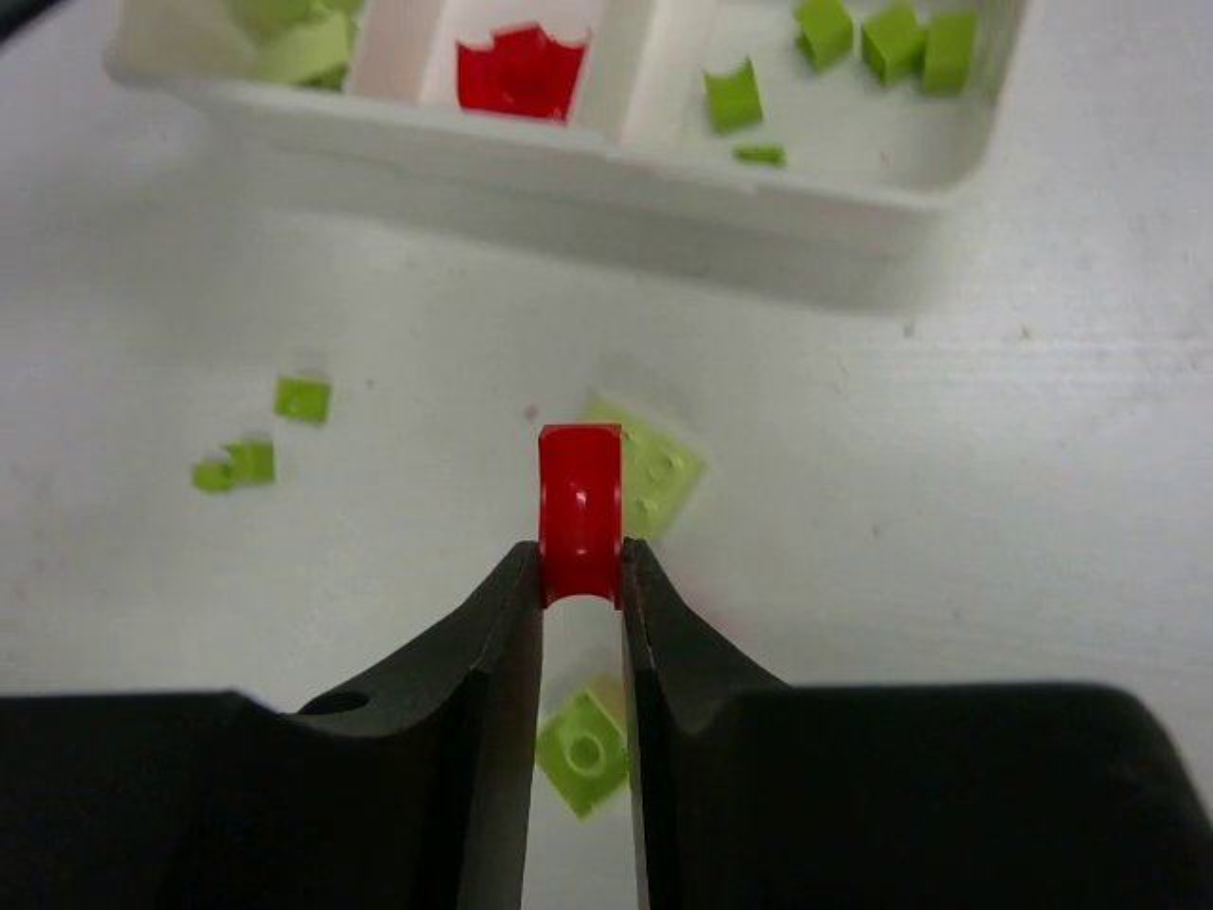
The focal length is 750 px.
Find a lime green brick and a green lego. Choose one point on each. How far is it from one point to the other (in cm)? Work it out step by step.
Lime green brick: pixel (827, 27), depth ~ 22.9 cm
Green lego: pixel (664, 469), depth ~ 23.5 cm
Gap in the image plane ~ 14.6 cm
Depth gap = 23.5 - 22.9 = 0.6 cm
Straight-line distance = sqrt(gap in the image plane**2 + depth gap**2) = sqrt(14.6**2 + 0.6**2) = 14.6 cm
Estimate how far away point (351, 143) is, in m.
0.269
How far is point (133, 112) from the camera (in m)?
0.342
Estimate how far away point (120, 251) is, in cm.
34.0
